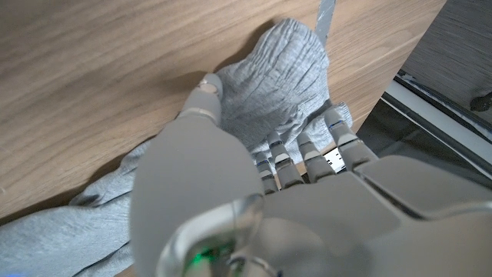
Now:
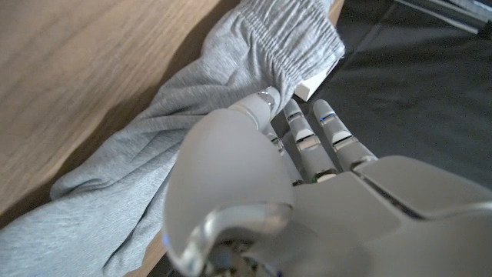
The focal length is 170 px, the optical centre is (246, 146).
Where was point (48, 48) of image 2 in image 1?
[124, 117]
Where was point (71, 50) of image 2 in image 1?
[138, 120]
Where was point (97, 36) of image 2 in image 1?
[158, 115]
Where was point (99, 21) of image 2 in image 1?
[164, 108]
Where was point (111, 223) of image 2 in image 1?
[100, 242]
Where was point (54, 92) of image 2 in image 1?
[114, 140]
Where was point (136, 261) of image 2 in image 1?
out of view
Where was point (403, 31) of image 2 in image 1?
[423, 157]
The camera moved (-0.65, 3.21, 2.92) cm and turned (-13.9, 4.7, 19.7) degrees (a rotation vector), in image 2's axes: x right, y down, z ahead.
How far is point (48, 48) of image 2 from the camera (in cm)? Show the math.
Same point in image 1: (124, 117)
Lens distortion: small, but non-square pixels can throw off triangulation
Depth ~ 9.1 cm
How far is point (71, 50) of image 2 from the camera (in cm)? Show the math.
Same point in image 1: (138, 120)
Lens distortion: small, but non-square pixels can throw off triangulation
Depth ~ 9.8 cm
